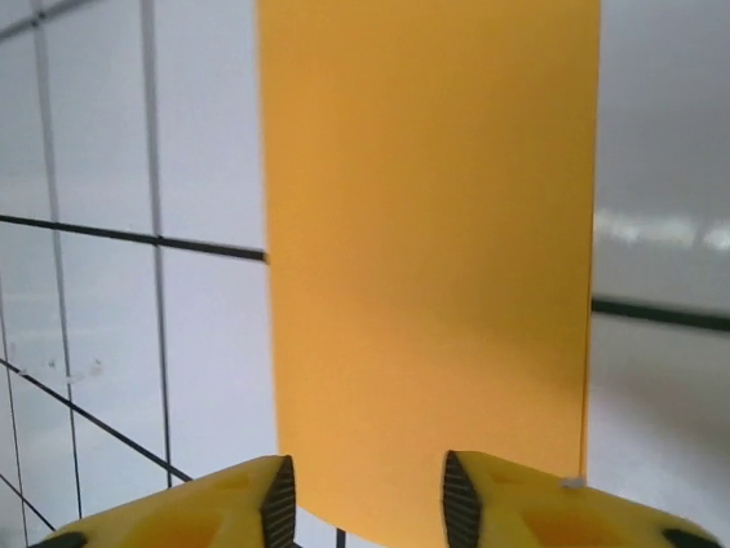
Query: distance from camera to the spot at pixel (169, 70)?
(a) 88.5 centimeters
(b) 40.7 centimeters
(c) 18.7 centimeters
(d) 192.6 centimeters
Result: (c) 18.7 centimeters
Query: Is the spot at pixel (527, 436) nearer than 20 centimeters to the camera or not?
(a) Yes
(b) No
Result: (a) Yes
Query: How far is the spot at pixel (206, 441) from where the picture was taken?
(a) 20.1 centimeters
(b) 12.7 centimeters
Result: (a) 20.1 centimeters
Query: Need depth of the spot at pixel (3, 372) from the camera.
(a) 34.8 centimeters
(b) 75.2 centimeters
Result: (a) 34.8 centimeters
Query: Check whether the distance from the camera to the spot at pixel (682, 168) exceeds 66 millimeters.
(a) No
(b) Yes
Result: (b) Yes
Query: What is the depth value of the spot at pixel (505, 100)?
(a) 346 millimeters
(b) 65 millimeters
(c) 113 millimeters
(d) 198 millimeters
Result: (c) 113 millimeters
